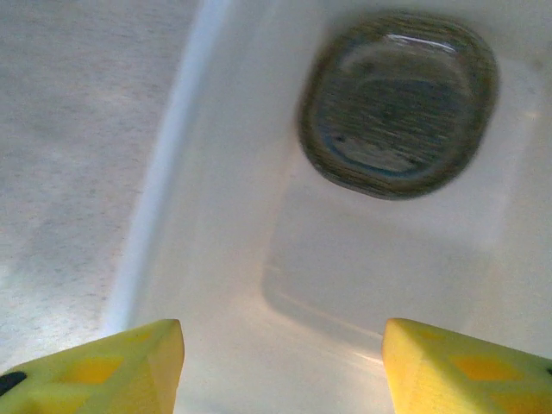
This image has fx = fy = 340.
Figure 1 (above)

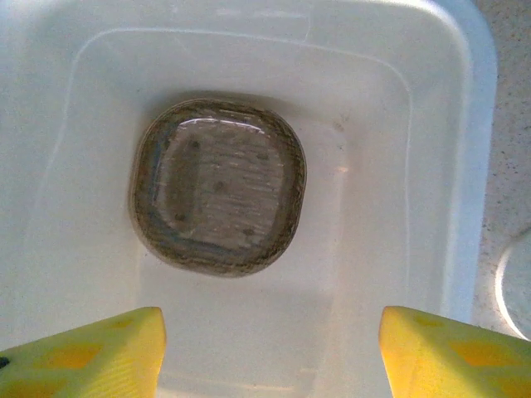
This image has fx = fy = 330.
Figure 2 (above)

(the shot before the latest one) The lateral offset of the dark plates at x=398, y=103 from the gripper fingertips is 101 millimetres right.
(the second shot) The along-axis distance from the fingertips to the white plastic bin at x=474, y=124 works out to 86 millimetres.
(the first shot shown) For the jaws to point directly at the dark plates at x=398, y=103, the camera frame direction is up.
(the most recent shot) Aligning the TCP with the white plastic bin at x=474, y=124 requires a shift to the right.
